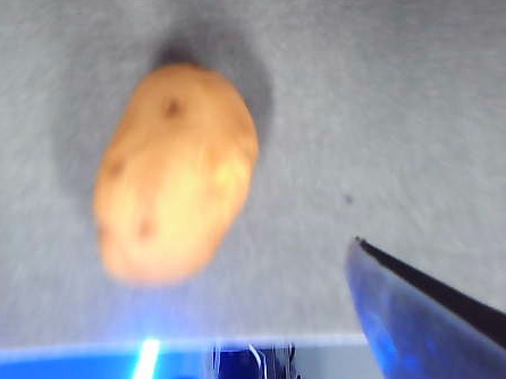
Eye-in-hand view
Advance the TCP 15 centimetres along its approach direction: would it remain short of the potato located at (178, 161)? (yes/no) no
